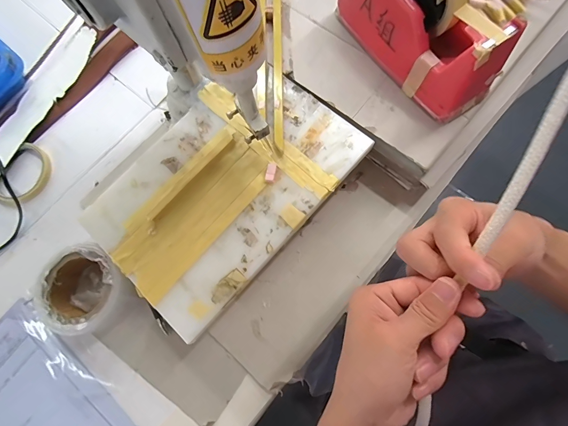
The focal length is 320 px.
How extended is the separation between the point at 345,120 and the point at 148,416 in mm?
408

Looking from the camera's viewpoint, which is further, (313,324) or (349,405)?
(313,324)

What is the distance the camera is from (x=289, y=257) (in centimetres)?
39.9

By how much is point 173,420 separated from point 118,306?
0.469 feet

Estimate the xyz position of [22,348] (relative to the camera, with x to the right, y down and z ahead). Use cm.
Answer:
(-32.1, 16.6, 39.0)

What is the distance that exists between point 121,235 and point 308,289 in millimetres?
225

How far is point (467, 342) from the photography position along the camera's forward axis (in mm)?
428

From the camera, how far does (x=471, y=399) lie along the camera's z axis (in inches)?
12.20

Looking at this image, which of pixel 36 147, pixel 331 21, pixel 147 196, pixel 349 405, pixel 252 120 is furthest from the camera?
pixel 36 147

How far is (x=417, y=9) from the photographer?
0.307 meters

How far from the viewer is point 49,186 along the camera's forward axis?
449mm

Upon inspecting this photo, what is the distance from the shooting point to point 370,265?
392 millimetres

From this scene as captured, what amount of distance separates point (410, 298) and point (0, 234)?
0.517 m

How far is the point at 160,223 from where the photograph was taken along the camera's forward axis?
1.164ft

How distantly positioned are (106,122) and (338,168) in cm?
35.3

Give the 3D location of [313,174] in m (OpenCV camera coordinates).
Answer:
(0.034, -0.043, 0.360)

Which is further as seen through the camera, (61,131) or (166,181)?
(61,131)

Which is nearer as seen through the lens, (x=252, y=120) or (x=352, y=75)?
(x=252, y=120)

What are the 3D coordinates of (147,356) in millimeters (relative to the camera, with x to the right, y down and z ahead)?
(-163, 170, 378)

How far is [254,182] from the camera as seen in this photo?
36.3 cm

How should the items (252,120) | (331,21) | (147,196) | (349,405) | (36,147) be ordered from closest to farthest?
(349,405) < (252,120) < (147,196) < (331,21) < (36,147)

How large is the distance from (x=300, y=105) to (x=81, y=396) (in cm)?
42.5

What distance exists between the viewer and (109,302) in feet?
1.169
